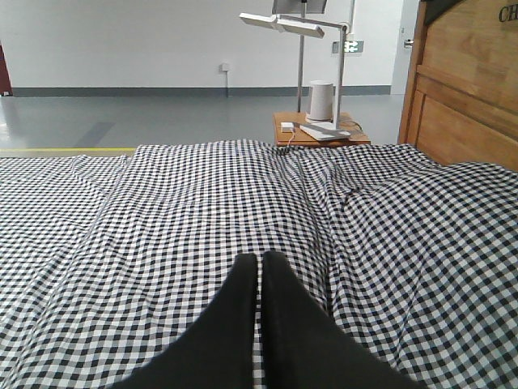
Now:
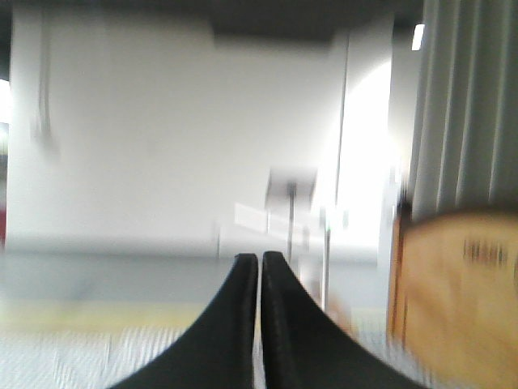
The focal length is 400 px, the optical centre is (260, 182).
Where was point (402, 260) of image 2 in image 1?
[424, 50]
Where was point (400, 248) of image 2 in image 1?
[424, 33]
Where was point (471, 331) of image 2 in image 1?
[496, 100]
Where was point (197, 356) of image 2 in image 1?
on the gripper
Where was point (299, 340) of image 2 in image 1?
on the gripper
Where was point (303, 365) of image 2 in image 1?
on the gripper
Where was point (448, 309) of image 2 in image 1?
[472, 85]
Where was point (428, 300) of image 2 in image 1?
[450, 84]
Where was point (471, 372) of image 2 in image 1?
[491, 143]
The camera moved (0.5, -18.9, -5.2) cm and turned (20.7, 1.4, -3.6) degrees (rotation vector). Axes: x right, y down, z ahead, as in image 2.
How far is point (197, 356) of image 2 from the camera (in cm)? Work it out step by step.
Same point in image 1: it moves with the camera, so can't triangulate
Estimated depth ≈ 6.7 cm
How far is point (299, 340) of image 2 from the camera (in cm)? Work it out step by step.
Same point in image 1: it moves with the camera, so can't triangulate
Estimated depth ≈ 7.3 cm
